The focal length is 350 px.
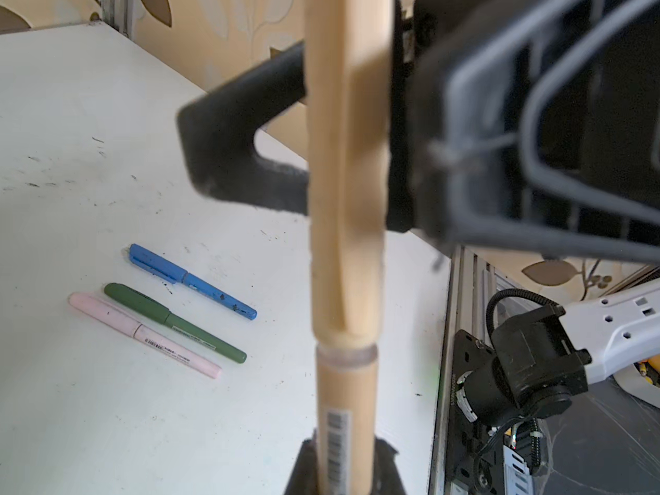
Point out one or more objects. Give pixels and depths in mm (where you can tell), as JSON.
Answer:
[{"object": "tan pen cap", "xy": [346, 166]}, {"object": "pink pen", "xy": [143, 335], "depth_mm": 312}]

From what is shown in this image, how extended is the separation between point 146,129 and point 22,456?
1.245ft

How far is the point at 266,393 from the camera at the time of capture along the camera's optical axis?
329 mm

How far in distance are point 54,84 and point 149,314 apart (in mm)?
344

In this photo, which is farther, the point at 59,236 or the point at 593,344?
the point at 59,236

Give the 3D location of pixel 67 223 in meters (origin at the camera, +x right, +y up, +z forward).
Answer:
(-0.256, 0.021, 0.354)

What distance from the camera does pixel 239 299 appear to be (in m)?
0.381

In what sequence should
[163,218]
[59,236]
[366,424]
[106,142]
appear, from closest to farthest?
[366,424] → [59,236] → [163,218] → [106,142]

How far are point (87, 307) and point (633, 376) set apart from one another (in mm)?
798

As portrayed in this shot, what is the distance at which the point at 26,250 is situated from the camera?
1.056 feet

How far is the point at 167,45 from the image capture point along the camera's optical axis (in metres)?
0.671

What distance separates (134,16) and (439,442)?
2.653ft

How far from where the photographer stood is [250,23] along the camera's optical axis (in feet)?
1.971

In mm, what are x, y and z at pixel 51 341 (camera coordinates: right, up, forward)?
(-221, -71, 285)

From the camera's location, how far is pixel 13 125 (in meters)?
0.402

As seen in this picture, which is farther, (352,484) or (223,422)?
(223,422)

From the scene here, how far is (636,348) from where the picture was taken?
0.296m

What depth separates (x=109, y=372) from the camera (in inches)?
11.30
